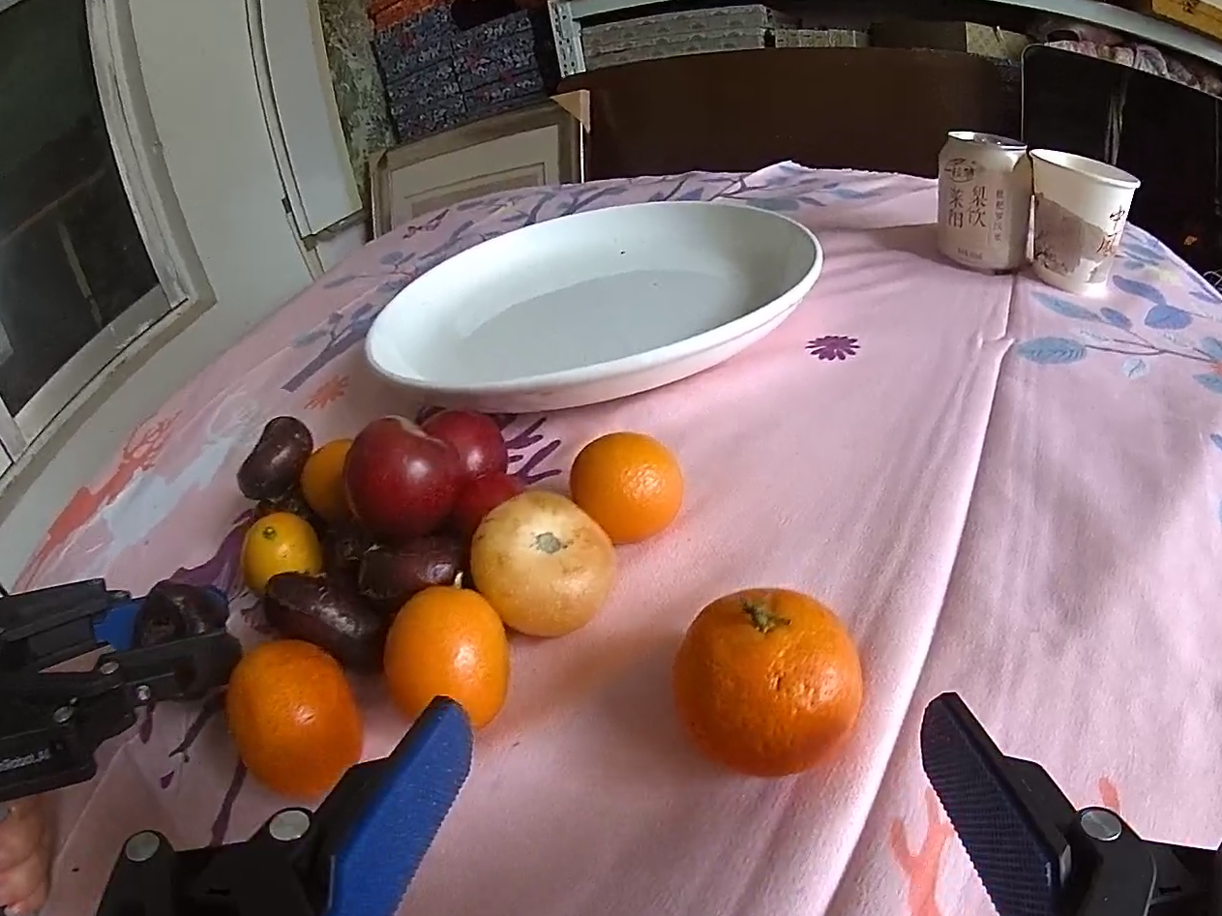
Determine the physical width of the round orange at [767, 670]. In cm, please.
Something like 4.3 cm.
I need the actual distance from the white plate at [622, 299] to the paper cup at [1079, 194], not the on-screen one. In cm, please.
Around 28.6 cm, point to point.
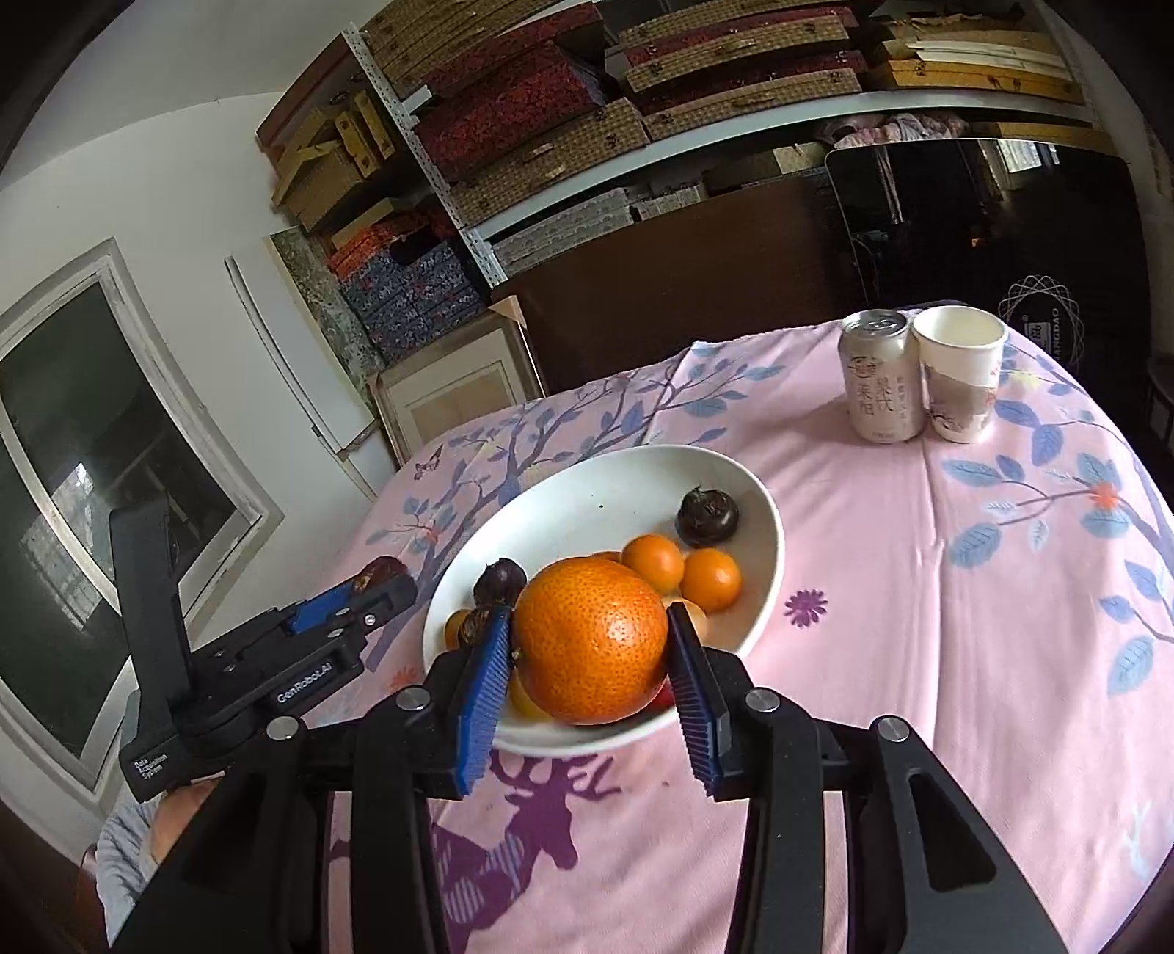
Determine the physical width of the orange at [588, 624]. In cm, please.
Something like 3.7 cm.
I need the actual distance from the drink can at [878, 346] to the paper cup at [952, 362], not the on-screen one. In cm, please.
Around 5.5 cm, point to point.
